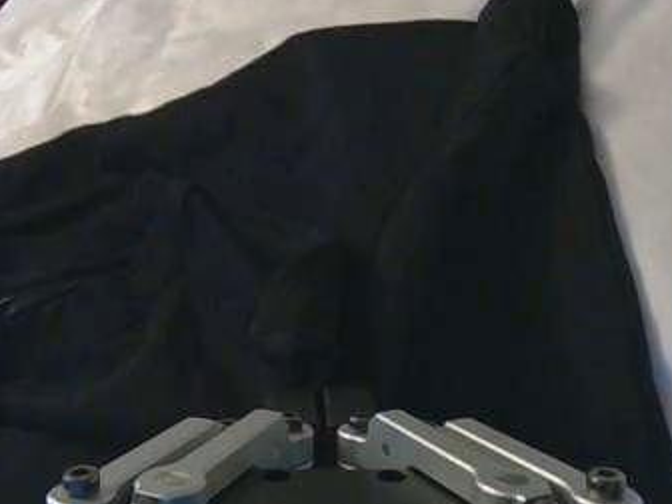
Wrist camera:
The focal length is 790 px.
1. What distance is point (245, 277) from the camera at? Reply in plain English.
It's roughly 32.3 cm from the lens.
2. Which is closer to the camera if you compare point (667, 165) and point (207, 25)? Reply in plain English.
Point (667, 165) is closer to the camera.
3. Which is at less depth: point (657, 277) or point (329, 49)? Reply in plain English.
Point (657, 277) is nearer the lens.
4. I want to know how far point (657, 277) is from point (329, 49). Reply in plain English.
About 21.4 cm apart.
